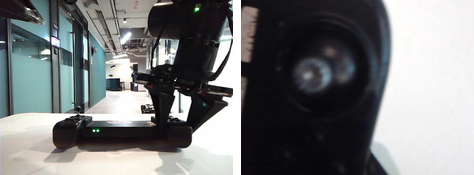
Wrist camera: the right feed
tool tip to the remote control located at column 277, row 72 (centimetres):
4.2
